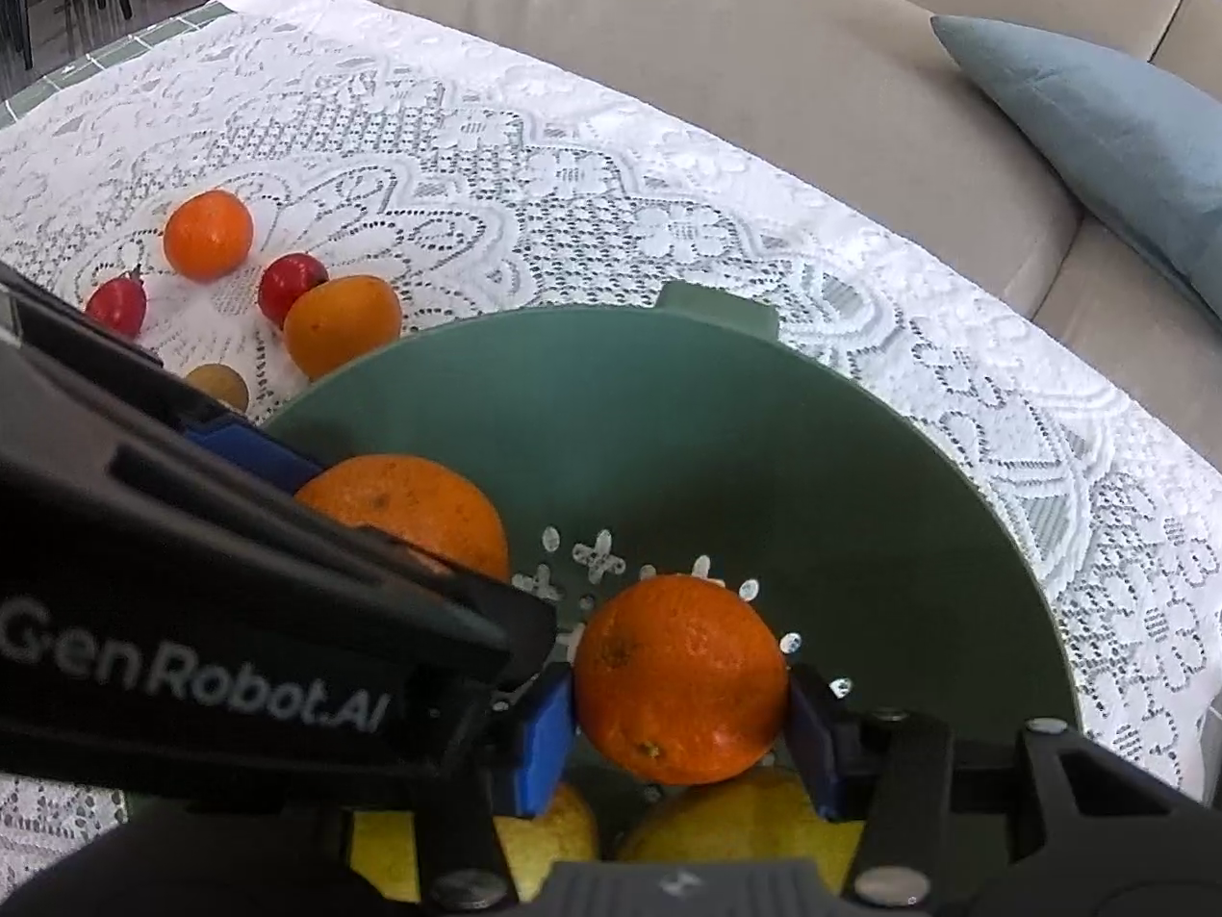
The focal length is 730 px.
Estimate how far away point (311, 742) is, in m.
0.049
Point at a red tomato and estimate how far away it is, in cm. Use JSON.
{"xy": [289, 276], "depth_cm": 24.7}
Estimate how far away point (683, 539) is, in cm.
22.4
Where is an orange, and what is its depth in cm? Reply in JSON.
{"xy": [679, 667], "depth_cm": 12.5}
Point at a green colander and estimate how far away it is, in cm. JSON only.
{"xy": [631, 445], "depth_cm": 20.3}
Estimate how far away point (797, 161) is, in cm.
42.6
